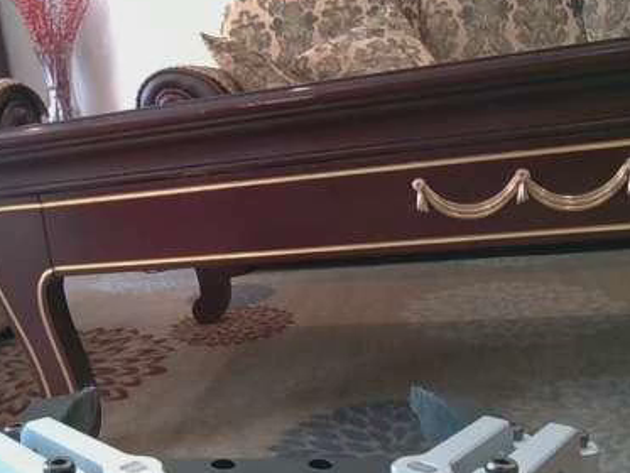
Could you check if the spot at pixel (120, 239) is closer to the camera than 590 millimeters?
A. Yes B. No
B
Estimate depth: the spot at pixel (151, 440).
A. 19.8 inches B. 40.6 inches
B
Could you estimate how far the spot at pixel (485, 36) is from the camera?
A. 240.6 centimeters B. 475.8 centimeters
A
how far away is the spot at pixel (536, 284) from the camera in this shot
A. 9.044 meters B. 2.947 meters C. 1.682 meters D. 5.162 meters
C
